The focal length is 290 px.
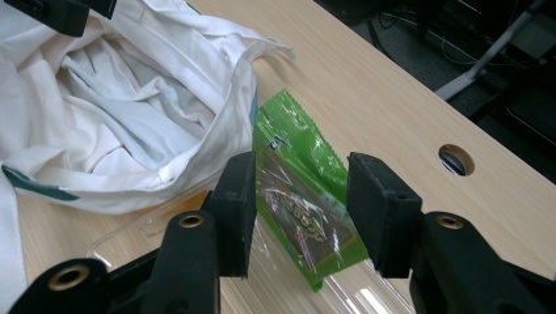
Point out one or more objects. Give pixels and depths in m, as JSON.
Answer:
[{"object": "packet", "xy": [295, 196], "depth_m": 0.190}]

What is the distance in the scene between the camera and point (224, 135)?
0.23 metres

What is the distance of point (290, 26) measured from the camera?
47.4 cm

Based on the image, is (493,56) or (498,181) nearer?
(498,181)

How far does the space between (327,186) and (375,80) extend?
32.3 centimetres

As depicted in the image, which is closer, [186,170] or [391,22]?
[186,170]

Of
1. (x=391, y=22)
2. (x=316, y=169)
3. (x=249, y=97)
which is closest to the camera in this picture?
(x=316, y=169)

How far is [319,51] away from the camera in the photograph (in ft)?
1.48

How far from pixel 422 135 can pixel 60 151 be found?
41.7 cm

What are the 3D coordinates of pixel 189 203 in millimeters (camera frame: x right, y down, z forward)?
(-85, 46, 277)

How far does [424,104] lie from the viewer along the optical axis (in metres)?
0.42

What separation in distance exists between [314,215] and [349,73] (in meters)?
0.31

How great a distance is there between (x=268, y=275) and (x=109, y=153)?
0.660 ft

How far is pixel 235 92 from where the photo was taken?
249 millimetres

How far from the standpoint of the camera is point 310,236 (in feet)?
0.69

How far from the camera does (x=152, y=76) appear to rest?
1.208 ft

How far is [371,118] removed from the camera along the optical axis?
15.37 inches

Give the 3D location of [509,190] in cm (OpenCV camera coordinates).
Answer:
(29.5, 4.3, 35.9)
